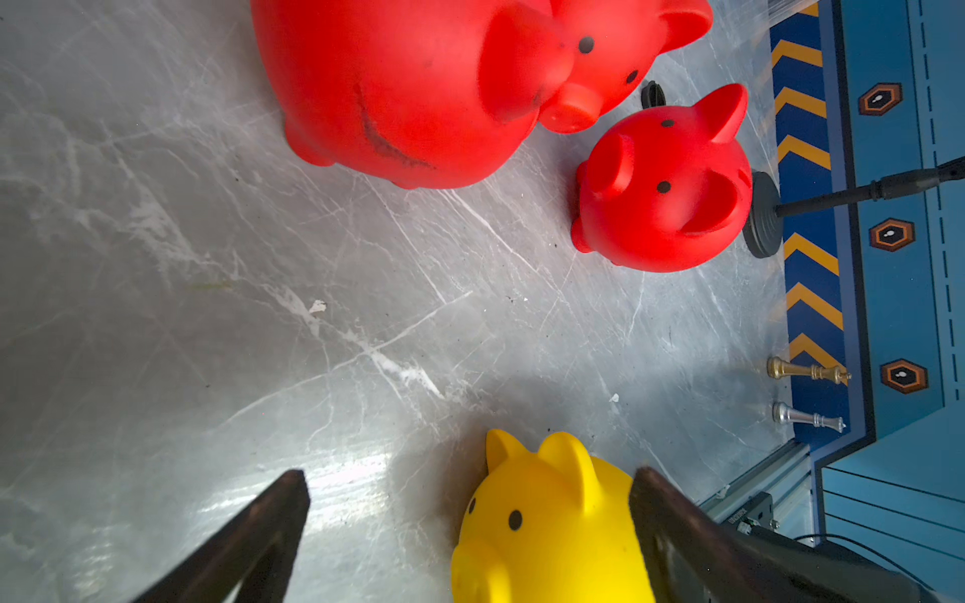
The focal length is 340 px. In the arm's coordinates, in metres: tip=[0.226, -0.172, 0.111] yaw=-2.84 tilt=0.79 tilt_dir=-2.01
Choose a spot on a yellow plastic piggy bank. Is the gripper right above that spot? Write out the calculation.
Yellow plastic piggy bank: at (548, 538)
Spot straight below the gripper: (365, 414)
Gap right in the image ≈ 0.056 m
Gap up in the image ≈ -0.043 m
Image right, in the arm's axes = (cos(yaw), sin(yaw)) = (cos(-2.84), sin(-2.84)) = (-0.955, -0.297)
Image up, in the arm's axes = (-sin(yaw), cos(yaw)) = (0.297, -0.955)
Move = gap right × image right + gap up × image up = 0.056 × (-0.955, -0.297) + (-0.043) × (0.297, -0.955) = (-0.066, 0.024) m
New position = tip + move = (0.226, -0.172) + (-0.066, 0.024) = (0.160, -0.148) m
Distance to move = √((-0.066)² + 0.024²) = 0.070 m
Lined up (within 0.02 m)? 0.070 ≥ 0.02, so no
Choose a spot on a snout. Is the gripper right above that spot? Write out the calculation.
Snout: at (571, 111)
Spot straight below the gripper: (365, 414)
Gap right in the image ≈ 0.093 m
Gap up in the image ≈ 0.155 m
Image right, in the arm's axes = (cos(yaw), sin(yaw)) = (cos(-2.84), sin(-2.84)) = (-0.955, -0.297)
Image up, in the arm's axes = (-sin(yaw), cos(yaw)) = (0.297, -0.955)
Move = gap right × image right + gap up × image up = 0.093 × (-0.955, -0.297) + 0.155 × (0.297, -0.955) = (-0.043, -0.176) m
New position = tip + move = (0.226, -0.172) + (-0.043, -0.176) = (0.183, -0.348) m
Distance to move = √((-0.043)² + (-0.176)²) = 0.181 m
Lined up (within 0.02 m)? 0.181 ≥ 0.02, so no
